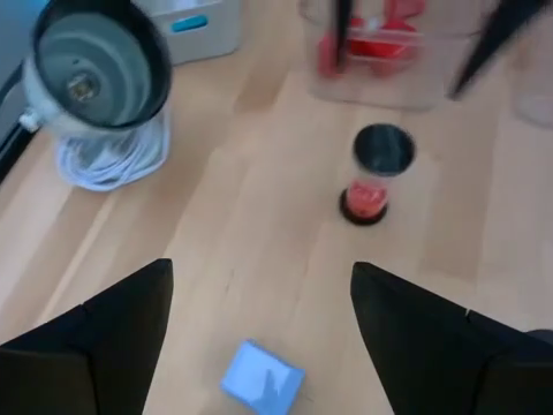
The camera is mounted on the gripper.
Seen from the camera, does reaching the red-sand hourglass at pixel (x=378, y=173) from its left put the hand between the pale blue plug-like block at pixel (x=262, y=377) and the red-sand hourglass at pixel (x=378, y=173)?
yes
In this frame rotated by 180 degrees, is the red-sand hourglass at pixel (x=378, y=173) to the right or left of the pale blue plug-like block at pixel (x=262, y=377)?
left
